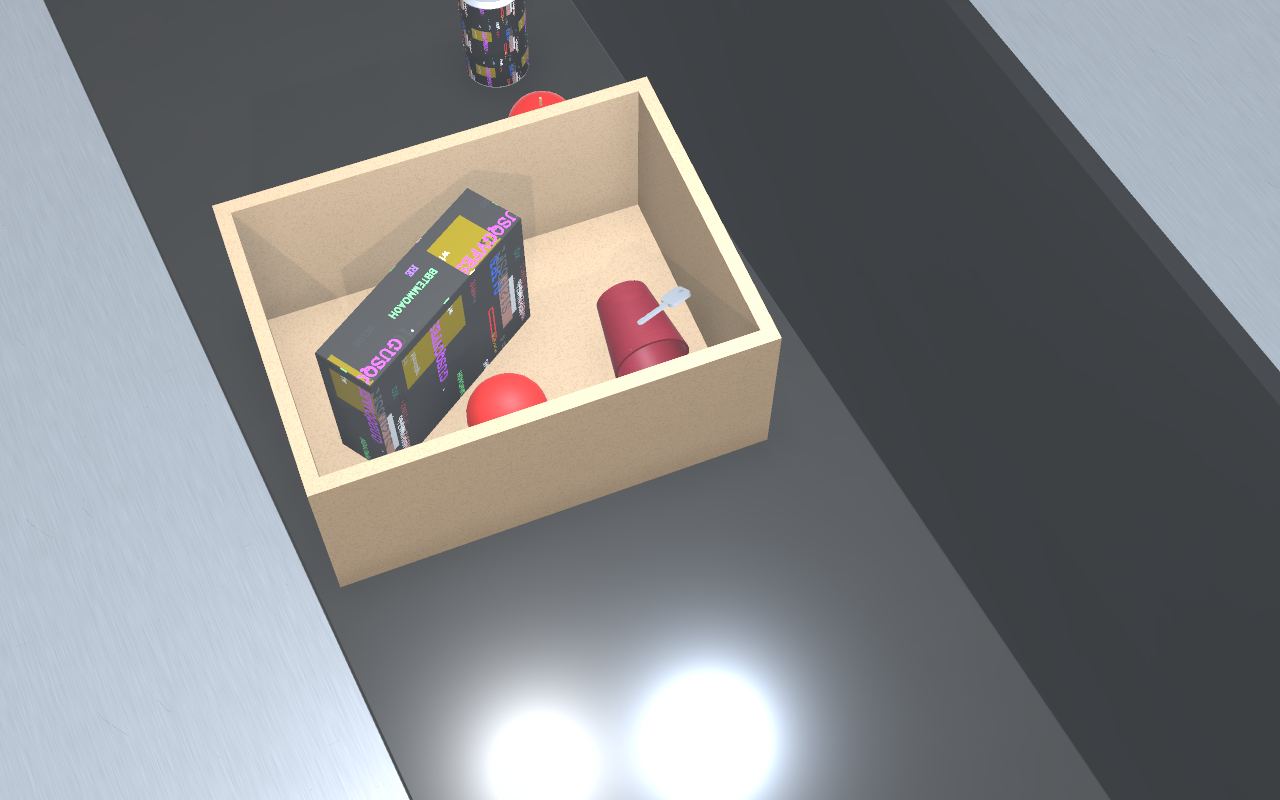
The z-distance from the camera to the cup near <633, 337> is 148 cm.
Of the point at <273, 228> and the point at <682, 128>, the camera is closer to the point at <273, 228>.
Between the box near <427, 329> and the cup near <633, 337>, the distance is 19 cm.
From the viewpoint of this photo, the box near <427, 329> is 139 cm away.
